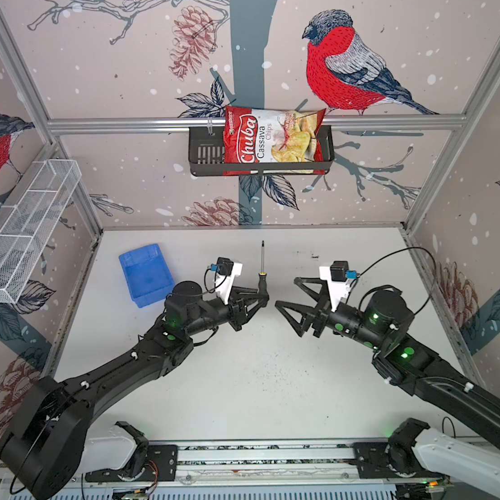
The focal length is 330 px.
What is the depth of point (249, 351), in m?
0.924
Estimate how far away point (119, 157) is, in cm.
104.9
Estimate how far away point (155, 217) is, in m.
1.243
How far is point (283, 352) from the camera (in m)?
0.923
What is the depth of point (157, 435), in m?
0.793
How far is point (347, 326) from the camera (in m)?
0.613
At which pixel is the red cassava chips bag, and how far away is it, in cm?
(250, 135), 88.8 cm
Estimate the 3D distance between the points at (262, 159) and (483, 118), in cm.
62.7
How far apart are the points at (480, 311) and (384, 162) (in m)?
0.527
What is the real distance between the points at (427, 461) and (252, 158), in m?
0.774
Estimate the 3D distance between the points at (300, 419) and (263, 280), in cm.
37.3
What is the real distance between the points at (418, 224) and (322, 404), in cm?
78.3
